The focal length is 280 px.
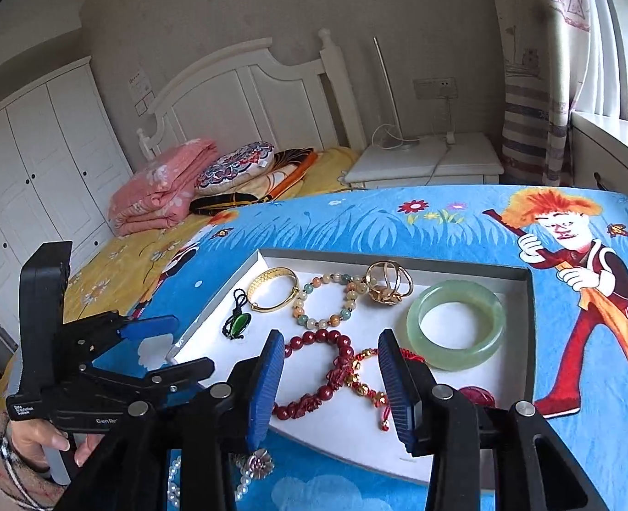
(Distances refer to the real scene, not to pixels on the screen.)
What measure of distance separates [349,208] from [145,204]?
4.040 feet

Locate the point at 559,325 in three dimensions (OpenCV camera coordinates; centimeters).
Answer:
(19.6, 5.4, 15.7)

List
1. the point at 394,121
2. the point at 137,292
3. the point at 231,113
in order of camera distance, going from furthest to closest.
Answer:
1. the point at 231,113
2. the point at 394,121
3. the point at 137,292

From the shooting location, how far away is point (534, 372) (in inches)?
4.70

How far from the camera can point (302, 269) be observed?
1.022 ft

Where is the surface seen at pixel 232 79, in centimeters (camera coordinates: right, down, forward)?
(-41.7, -88.3, 117.9)

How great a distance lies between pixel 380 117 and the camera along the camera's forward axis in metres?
1.089

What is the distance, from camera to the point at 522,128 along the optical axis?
0.614 m

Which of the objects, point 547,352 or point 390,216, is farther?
point 390,216

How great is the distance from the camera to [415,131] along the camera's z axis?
41.83 inches

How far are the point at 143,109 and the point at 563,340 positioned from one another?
7.495 feet

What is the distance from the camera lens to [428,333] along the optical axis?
204 millimetres

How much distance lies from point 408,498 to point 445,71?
48.44 inches

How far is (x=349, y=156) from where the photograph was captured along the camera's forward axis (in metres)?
1.105

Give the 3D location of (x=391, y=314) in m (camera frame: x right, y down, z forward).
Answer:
(0.066, 0.050, 0.232)

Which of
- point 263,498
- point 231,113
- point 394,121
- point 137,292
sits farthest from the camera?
point 231,113

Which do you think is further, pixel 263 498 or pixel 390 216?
pixel 390 216

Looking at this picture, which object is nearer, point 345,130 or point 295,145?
point 345,130

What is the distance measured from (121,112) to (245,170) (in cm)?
162.8

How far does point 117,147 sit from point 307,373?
2.519 m

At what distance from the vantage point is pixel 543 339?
0.516ft

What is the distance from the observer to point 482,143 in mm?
849

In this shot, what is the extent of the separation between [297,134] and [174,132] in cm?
87.9
